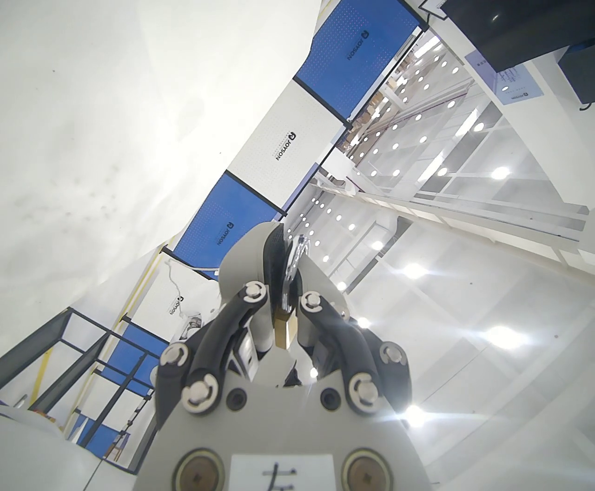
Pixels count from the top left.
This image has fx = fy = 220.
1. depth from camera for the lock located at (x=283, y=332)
4.7 in
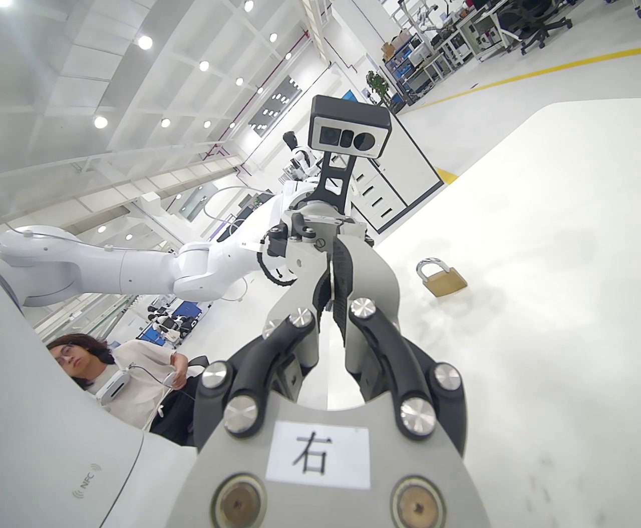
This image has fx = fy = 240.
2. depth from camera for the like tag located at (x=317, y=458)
2.0 in
